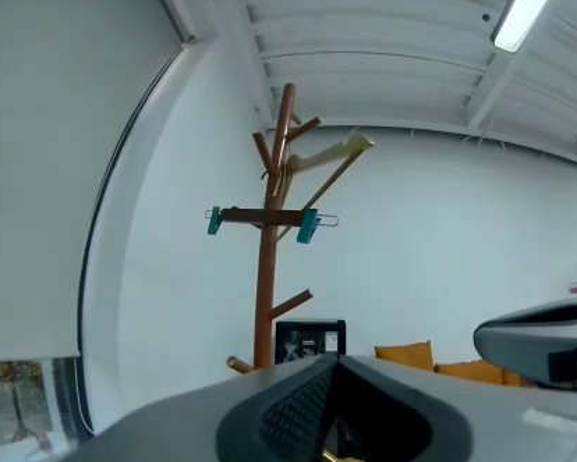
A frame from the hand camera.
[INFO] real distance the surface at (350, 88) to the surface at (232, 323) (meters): 2.08
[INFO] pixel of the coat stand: (268, 272)
